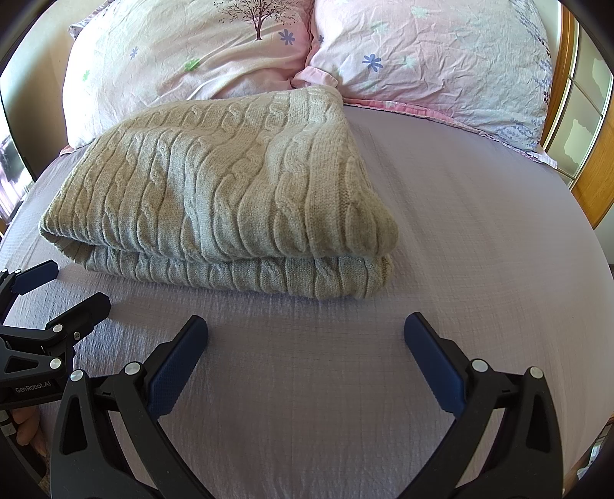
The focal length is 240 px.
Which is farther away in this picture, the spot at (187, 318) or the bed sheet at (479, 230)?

the bed sheet at (479, 230)

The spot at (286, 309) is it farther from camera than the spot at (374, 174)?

no

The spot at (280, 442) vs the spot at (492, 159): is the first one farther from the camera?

no

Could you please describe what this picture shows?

A folded beige cable-knit item lies on a bed with a greyish-purple sheet, with two patterned pillows behind it and black gripper parts with blue pads in the foreground.

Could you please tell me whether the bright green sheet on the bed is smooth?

The sheet is actually a greyish purple rather than bright green, and it looks mostly smooth.

